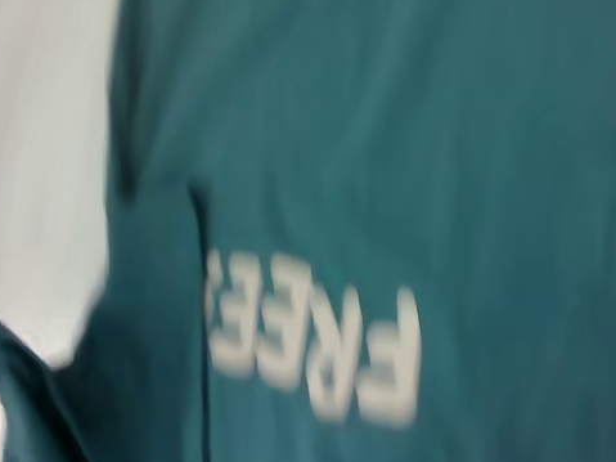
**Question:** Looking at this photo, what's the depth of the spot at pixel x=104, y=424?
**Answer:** The camera is 0.475m from the spot at pixel x=104, y=424.

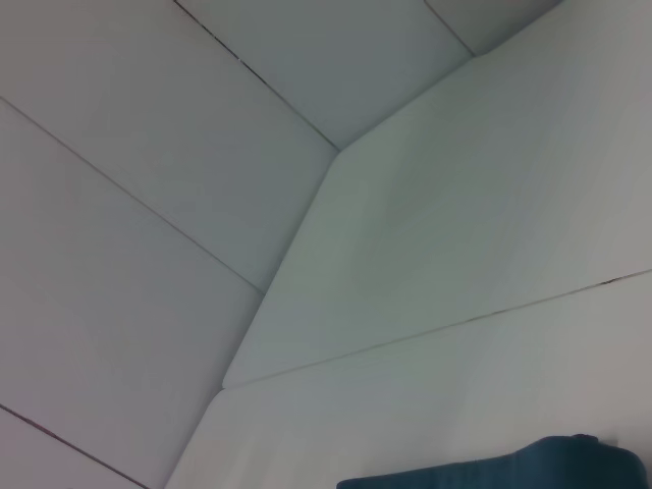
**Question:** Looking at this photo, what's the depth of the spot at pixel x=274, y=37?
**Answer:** The camera is 1.231m from the spot at pixel x=274, y=37.

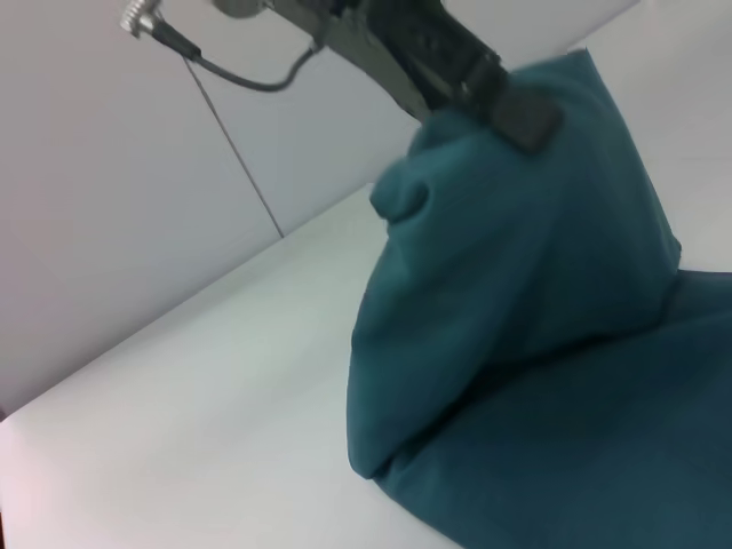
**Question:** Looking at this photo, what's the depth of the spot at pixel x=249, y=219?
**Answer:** The camera is 0.951m from the spot at pixel x=249, y=219.

